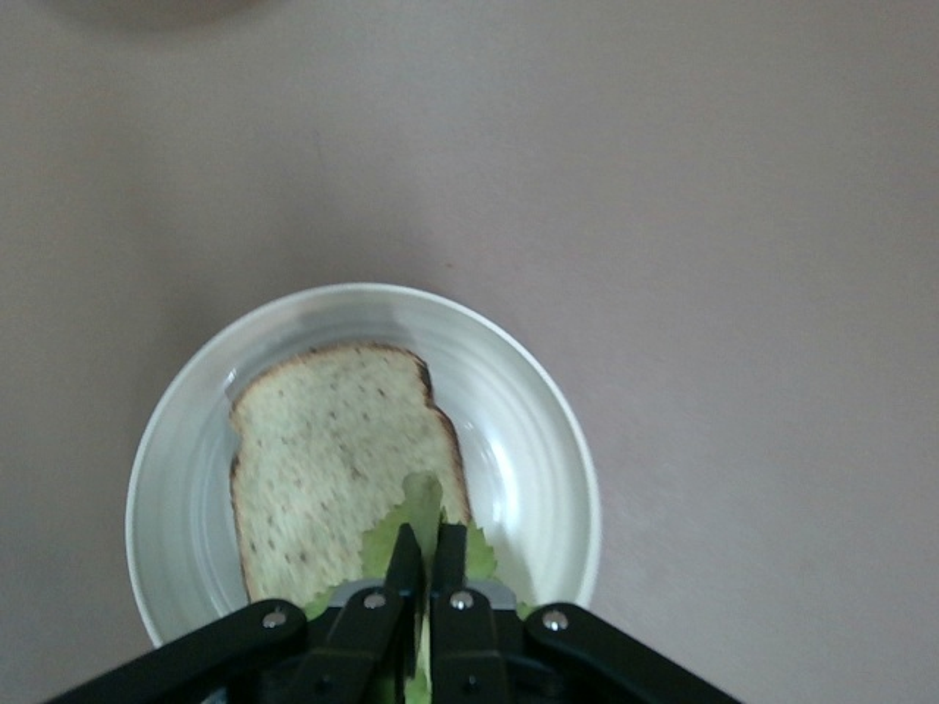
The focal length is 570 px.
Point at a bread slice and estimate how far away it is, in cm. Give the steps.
Pixel: (342, 461)
Edges: (233, 502), (459, 451)
Size in the image = sqrt((459 - 233)**2 + (502 - 451)**2) = 232 px
Actual size ~ 10.1 cm
Distance from the camera = focal length * actual size / size in the image = 570 * 10.1 / 232 = 24.8 cm
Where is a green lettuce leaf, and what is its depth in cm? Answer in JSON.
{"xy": [426, 536], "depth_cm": 14.8}
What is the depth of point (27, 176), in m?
0.28
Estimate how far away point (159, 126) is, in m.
0.28
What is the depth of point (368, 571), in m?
0.15
